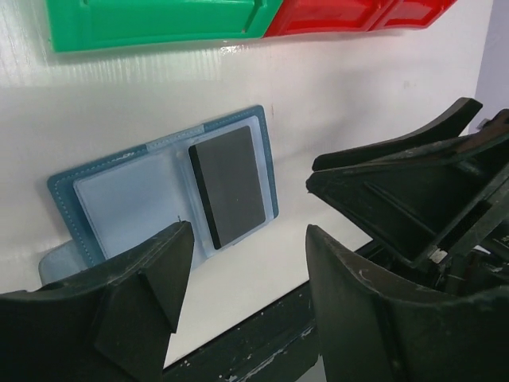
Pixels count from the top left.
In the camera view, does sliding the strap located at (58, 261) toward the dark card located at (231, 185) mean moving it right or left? right
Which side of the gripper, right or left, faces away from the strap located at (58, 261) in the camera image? right
